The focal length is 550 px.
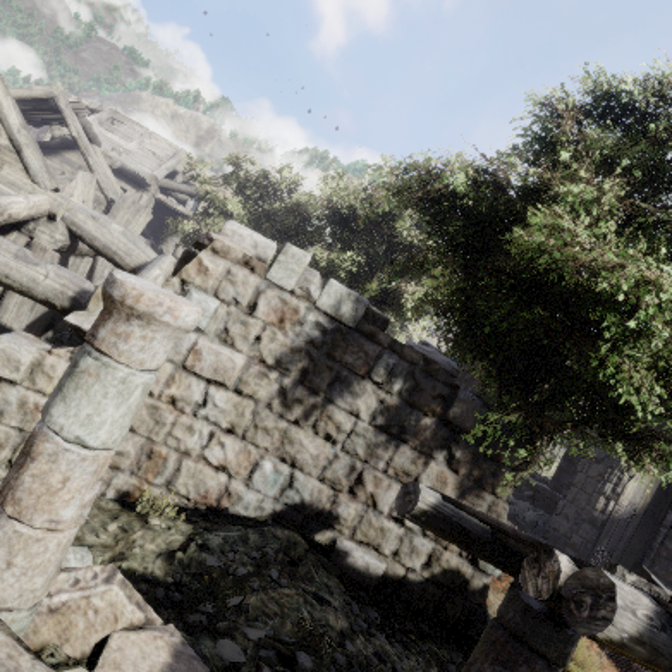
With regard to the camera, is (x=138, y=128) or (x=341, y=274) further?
(x=138, y=128)

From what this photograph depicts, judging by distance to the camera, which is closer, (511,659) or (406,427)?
(511,659)

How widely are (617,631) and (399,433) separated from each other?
12.9 feet

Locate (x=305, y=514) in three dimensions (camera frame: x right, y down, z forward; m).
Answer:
(-0.38, 2.00, 6.28)

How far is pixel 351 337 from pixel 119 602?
3534 mm

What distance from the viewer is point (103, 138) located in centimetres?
2575

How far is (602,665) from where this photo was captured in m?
9.05

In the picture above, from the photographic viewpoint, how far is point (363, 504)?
648 centimetres

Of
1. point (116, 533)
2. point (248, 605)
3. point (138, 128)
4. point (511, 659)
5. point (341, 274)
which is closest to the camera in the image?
point (511, 659)

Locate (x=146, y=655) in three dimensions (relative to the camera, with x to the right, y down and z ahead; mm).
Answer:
(-1208, 2015, 3476)

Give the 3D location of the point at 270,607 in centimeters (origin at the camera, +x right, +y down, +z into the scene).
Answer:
(-58, 232, 481)

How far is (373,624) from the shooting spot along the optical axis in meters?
5.92

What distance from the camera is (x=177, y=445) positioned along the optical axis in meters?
5.80

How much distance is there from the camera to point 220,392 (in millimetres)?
5879

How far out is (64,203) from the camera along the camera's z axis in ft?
29.8

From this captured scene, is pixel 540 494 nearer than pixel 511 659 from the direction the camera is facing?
No

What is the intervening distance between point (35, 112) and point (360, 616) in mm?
20275

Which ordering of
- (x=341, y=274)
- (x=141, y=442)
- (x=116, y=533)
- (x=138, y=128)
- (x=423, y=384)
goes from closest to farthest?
(x=116, y=533), (x=141, y=442), (x=423, y=384), (x=341, y=274), (x=138, y=128)

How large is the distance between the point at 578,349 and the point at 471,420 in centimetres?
138

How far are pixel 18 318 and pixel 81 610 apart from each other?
22.7 feet

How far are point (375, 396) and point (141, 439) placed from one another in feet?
8.58

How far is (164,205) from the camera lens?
95.9 feet

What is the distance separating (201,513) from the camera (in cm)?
582
